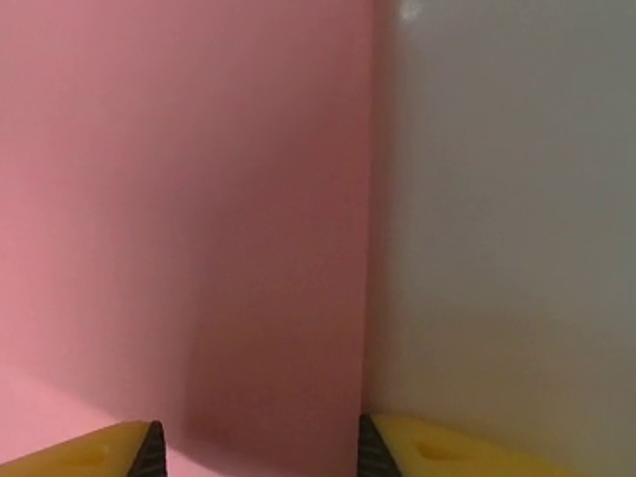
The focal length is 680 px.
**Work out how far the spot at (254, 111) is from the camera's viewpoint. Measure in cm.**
The spot at (254, 111) sits about 8.4 centimeters away.

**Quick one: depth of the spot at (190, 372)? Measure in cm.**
That's 10.0 centimeters.

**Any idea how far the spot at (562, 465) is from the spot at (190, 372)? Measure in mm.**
approx 51 millimeters

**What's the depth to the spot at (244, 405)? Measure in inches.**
Estimated at 3.9 inches.

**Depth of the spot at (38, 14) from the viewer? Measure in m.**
About 0.088 meters.

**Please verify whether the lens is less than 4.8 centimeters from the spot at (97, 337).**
No.

